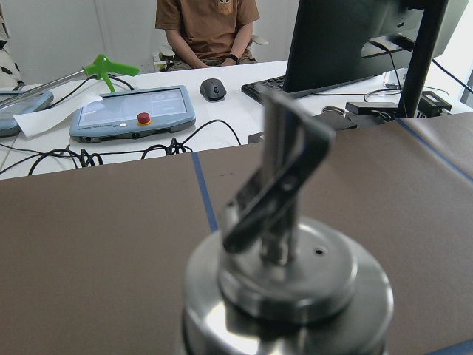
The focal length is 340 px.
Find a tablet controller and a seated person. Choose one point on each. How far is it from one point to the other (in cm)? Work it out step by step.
Tablet controller: at (134, 111), depth ~ 87.5 cm
Seated person: at (208, 30), depth ~ 177.5 cm
Difference across the image ~ 60.0 cm
Depth difference = 177.5 - 87.5 = 90.0 cm
Total distance = sqrt(difference across the image**2 + depth difference**2) = sqrt(60.0**2 + 90.0**2) = 108.2 cm
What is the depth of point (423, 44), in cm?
68.0
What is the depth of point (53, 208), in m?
0.469
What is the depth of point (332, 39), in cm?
65.1
